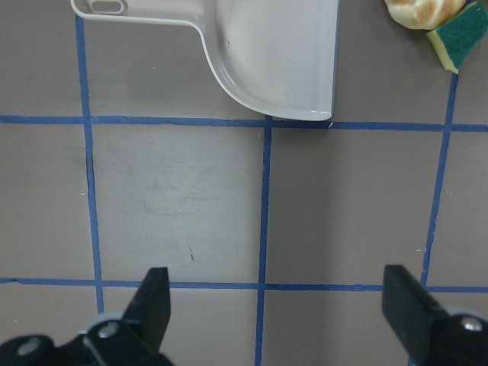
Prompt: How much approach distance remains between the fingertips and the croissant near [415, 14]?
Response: 0.309 meters ahead.

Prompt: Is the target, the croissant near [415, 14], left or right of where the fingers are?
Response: Looks like right.

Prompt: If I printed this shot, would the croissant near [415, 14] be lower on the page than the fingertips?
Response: No.

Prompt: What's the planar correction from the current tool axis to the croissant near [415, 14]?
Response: It's 0.178 meters to the right and 0.178 meters up.

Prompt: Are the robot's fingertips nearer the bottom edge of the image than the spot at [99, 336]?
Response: No.

